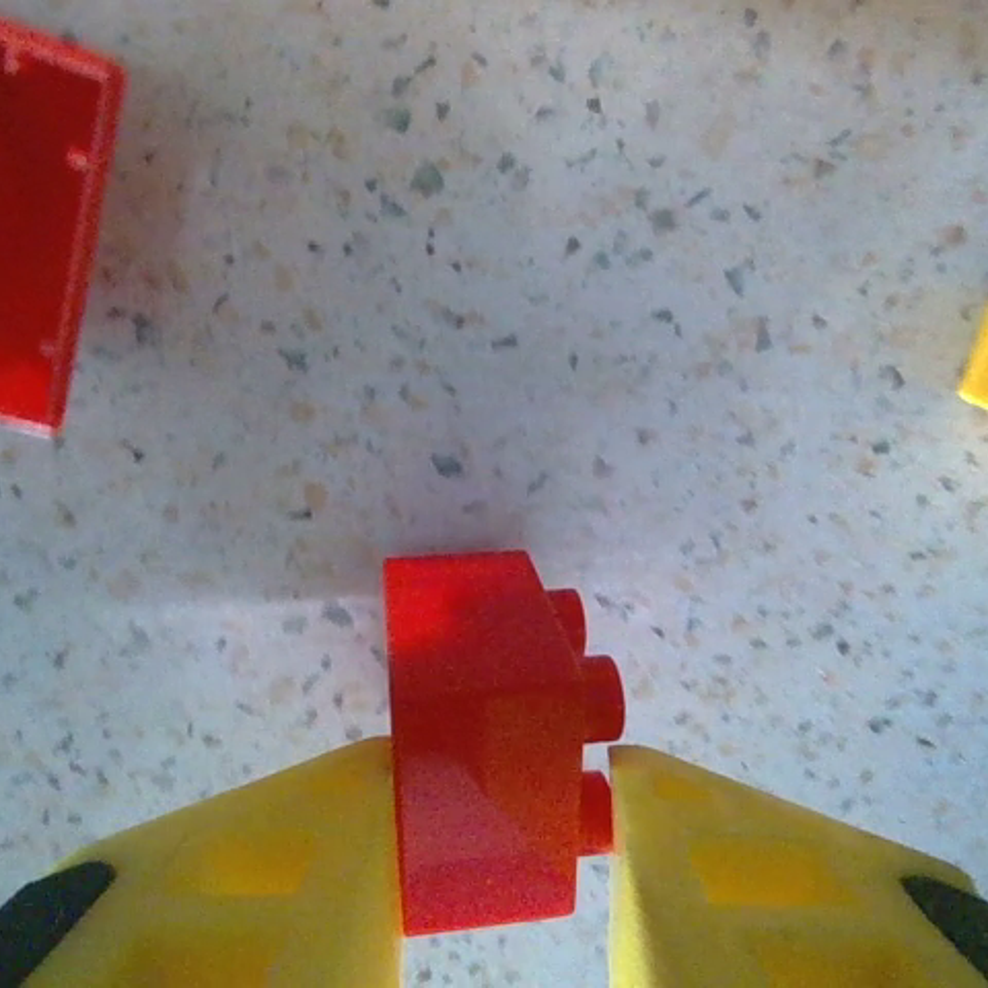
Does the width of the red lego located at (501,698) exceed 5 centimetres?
nope

